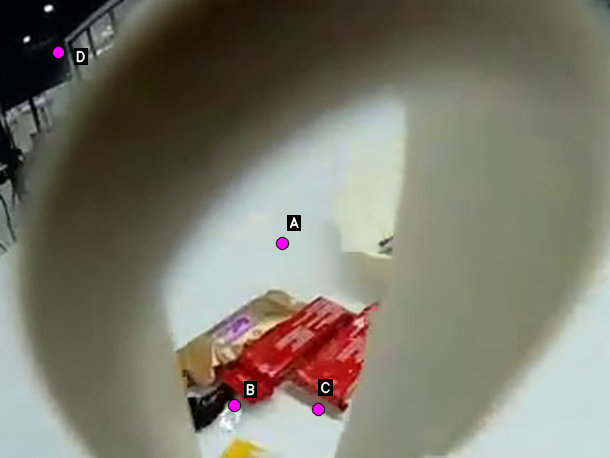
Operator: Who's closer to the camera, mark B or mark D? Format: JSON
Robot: {"answer": "mark B"}
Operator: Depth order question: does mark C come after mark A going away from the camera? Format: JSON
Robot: {"answer": false}
